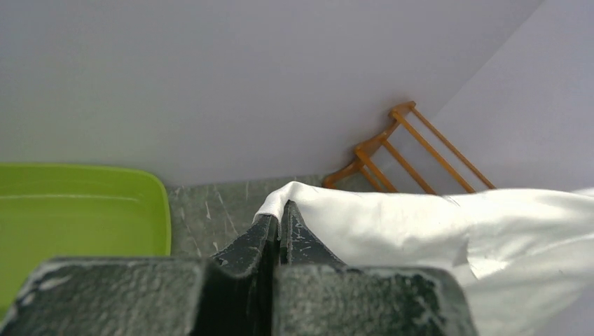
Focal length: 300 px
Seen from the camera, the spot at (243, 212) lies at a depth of 77 centimetres.
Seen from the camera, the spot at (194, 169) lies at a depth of 72 centimetres.
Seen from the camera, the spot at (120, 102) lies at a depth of 50 centimetres.
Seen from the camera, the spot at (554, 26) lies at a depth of 65 centimetres.
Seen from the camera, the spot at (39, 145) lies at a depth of 52 centimetres.
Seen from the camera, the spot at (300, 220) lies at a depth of 11 centimetres.
